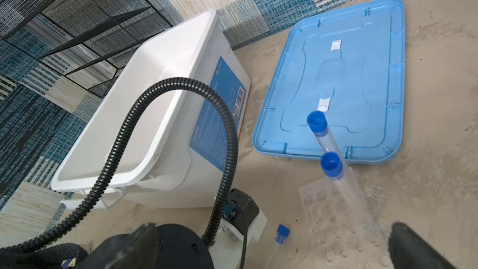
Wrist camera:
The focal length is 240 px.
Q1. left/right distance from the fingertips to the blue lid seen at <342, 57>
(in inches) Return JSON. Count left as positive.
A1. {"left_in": -5.4}

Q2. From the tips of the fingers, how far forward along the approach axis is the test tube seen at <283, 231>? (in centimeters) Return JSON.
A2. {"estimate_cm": 15.6}

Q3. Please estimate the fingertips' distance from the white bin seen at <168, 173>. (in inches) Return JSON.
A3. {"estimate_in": 10.1}

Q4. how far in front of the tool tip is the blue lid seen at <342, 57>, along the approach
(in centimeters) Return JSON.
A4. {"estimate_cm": 38.4}

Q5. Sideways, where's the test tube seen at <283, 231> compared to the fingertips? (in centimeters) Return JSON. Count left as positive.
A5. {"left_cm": -1.6}

